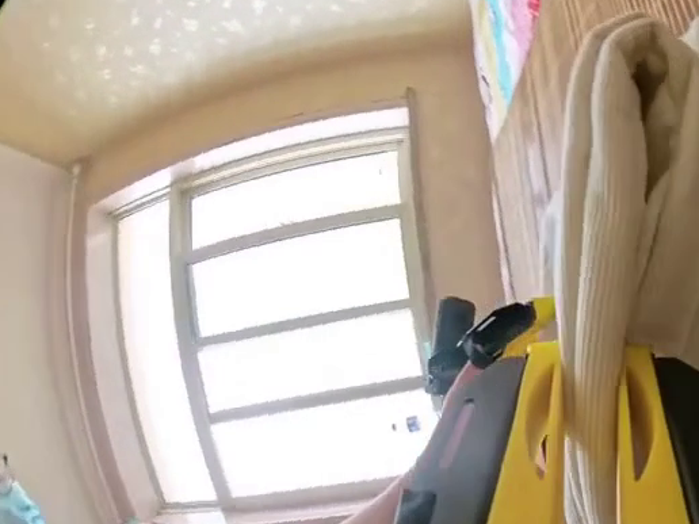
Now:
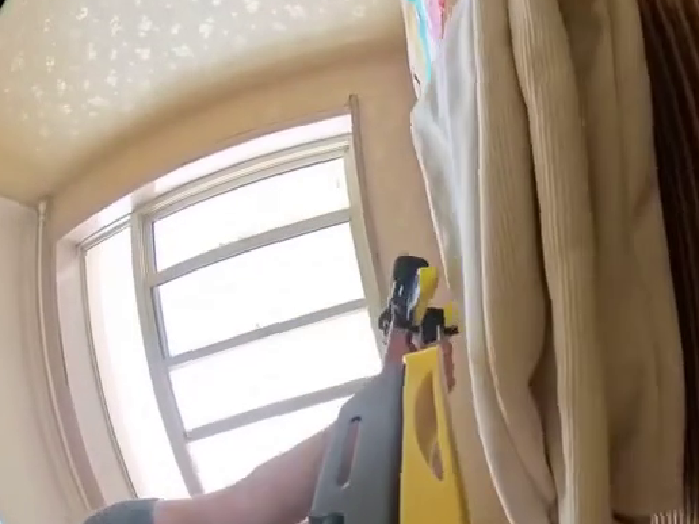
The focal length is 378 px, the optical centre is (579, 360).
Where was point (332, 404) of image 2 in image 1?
[366, 402]
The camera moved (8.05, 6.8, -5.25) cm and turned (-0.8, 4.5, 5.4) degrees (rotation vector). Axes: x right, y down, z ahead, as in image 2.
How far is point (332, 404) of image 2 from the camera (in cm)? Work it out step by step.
In image 1: (366, 402)
Lens distortion: too large to triangulate
Estimated depth ~ 162.5 cm
